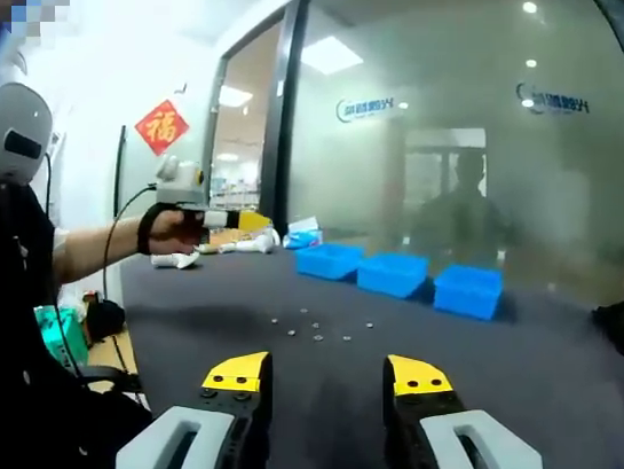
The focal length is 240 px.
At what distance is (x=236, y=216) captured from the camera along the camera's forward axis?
321mm

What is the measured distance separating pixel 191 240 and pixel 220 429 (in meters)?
0.339

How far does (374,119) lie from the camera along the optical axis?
741 millimetres

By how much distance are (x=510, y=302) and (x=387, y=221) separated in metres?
0.452

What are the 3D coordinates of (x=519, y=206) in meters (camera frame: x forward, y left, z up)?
(0.450, -0.527, 0.077)

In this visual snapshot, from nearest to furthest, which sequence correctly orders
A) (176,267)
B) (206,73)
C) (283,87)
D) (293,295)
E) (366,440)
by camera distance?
(366,440) → (293,295) → (176,267) → (283,87) → (206,73)

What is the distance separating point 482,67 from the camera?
0.451 metres

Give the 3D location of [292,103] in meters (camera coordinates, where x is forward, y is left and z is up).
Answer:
(1.020, 0.100, 0.613)

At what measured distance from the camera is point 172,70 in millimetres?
1335

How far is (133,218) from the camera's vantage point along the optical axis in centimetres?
29.8

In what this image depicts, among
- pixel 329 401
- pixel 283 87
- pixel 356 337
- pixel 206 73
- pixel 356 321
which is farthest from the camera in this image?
pixel 206 73

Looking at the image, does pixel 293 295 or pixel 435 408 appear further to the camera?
pixel 293 295

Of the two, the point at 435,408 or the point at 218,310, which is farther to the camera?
the point at 218,310

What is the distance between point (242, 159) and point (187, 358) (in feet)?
4.650

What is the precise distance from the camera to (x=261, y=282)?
49.5cm

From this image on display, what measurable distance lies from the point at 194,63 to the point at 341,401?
2.229m

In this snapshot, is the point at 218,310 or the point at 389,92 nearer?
the point at 218,310

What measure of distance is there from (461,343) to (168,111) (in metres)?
2.037

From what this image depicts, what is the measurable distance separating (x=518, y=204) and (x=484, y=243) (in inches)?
5.68

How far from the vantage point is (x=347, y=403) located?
0.170 m

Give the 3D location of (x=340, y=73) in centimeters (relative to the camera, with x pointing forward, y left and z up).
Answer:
(82.2, -10.3, 65.1)

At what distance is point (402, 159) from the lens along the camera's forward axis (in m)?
0.688

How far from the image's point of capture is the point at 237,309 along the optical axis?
1.176 feet
